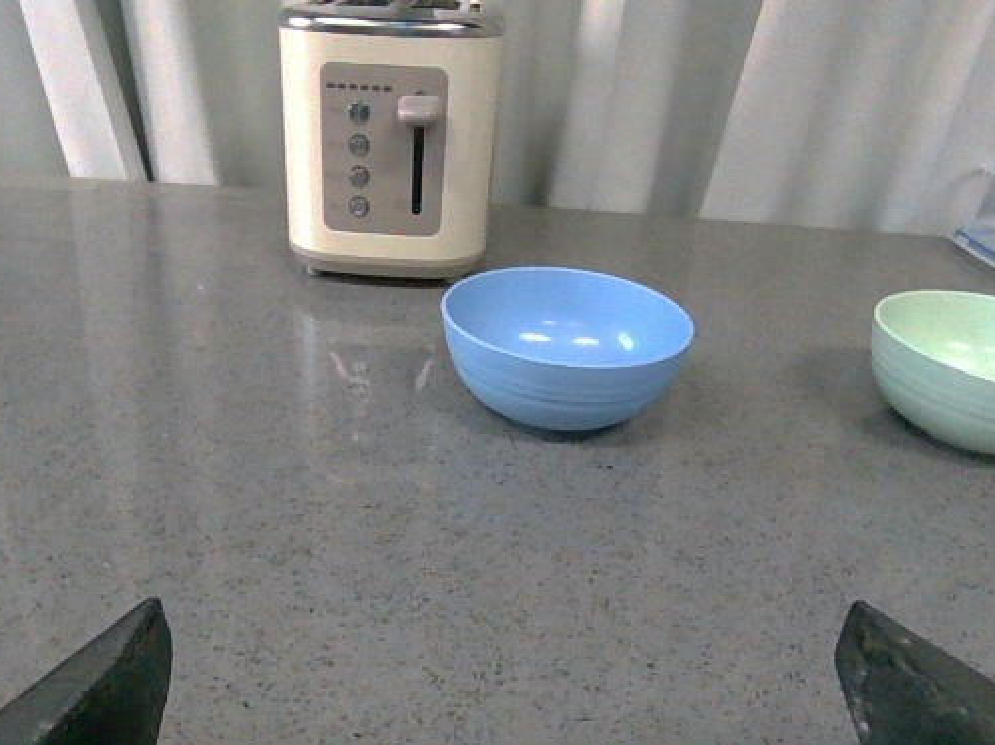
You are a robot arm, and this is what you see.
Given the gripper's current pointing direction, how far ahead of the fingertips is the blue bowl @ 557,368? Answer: I'd say 26.9 centimeters.
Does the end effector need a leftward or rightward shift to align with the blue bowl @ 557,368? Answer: Right for the blue bowl @ 557,368.
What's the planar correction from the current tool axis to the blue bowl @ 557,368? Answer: Go 5.5 centimeters to the right and 8.0 centimeters down.
